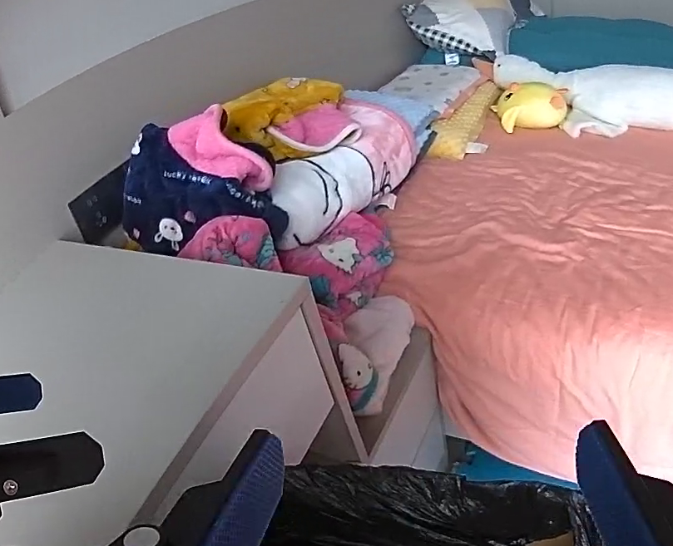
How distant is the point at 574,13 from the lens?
7.569 ft

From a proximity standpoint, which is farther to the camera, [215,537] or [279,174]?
[279,174]

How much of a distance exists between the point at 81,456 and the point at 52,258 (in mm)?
643

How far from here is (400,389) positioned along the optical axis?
2.557 ft

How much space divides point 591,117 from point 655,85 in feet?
0.73

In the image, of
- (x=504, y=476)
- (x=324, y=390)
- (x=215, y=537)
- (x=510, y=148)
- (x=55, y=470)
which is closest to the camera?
(x=215, y=537)

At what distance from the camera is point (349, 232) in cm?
89.5

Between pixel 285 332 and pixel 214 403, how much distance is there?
0.11 m

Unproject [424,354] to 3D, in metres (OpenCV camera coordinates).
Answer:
(0.148, 0.138, 0.849)

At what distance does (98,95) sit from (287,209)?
1.271ft

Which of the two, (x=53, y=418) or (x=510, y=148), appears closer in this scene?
(x=53, y=418)

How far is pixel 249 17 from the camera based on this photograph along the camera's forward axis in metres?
1.04

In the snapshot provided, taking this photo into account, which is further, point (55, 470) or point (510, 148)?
point (510, 148)

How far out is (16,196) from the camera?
66.2cm

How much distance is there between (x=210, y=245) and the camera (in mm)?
656

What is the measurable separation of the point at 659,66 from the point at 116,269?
1.61 metres

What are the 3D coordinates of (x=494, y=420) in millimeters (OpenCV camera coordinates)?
(291, 278, 897)

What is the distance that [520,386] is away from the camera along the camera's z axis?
0.82 metres

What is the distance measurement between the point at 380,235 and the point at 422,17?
1164 millimetres

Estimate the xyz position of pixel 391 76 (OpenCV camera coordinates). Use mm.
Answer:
(170, -683, 1682)

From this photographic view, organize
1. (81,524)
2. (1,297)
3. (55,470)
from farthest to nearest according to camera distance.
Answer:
1. (1,297)
2. (81,524)
3. (55,470)

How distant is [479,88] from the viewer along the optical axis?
1.51 metres

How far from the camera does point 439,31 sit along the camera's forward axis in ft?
5.42
